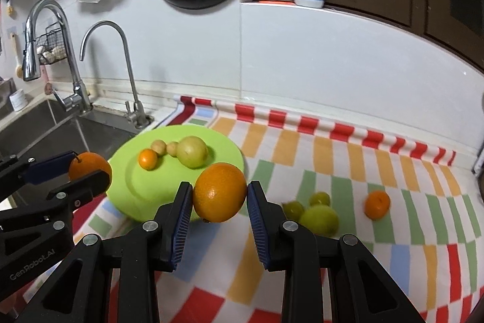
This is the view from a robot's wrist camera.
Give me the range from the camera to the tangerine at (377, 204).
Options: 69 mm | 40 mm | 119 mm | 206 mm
206 mm
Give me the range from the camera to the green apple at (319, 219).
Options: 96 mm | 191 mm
191 mm
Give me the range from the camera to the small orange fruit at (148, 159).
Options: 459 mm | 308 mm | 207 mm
308 mm
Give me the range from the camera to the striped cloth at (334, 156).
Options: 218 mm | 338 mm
338 mm
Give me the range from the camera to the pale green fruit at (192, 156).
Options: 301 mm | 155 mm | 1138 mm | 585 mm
301 mm
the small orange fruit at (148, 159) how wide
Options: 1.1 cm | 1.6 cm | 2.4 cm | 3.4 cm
3.4 cm
